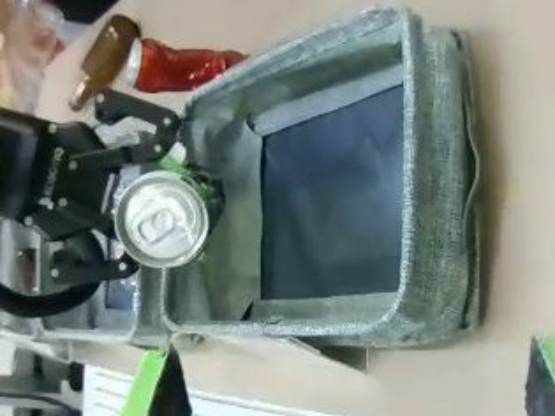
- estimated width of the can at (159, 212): 5.5 cm
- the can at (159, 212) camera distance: 35.8 cm
